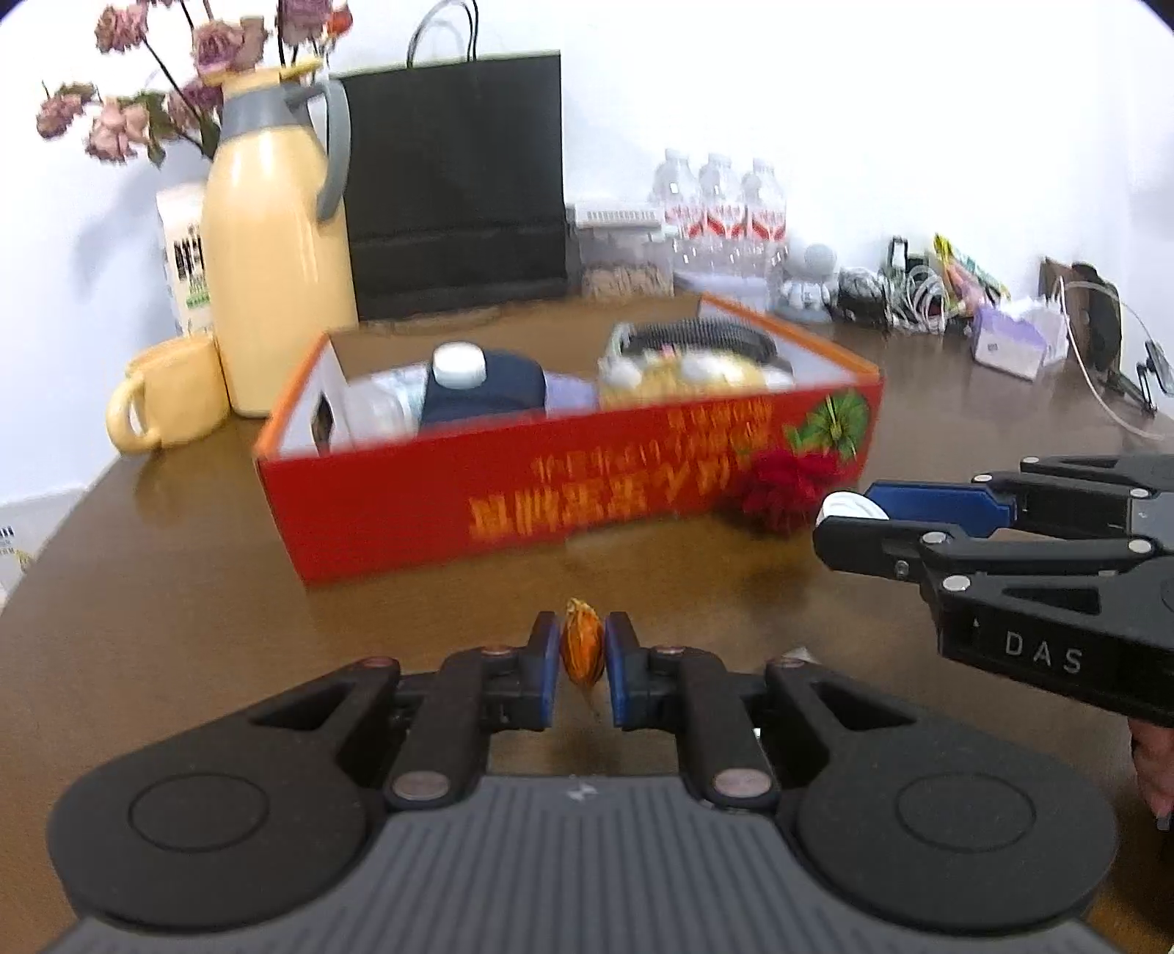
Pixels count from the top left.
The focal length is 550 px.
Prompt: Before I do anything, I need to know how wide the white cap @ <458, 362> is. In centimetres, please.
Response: 3.0 cm

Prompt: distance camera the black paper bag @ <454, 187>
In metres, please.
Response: 0.500 m

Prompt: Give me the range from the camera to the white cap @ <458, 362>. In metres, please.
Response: 0.298 m

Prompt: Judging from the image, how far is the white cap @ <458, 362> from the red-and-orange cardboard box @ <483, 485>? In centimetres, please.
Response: 9.9 cm

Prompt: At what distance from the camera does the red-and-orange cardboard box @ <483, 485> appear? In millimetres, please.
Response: 233 mm

